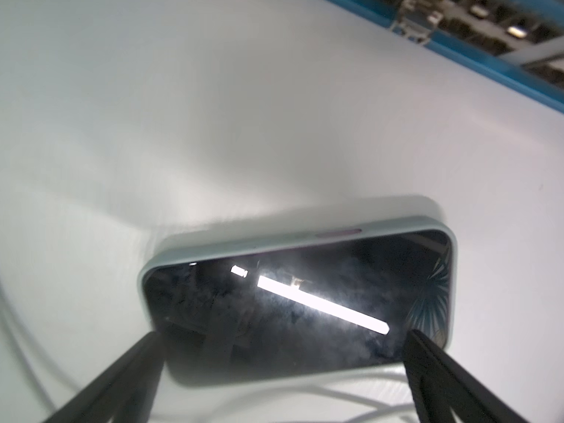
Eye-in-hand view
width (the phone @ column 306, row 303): 7.2cm.
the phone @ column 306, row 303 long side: 14.8cm.
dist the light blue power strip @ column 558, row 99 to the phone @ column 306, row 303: 13.4cm.
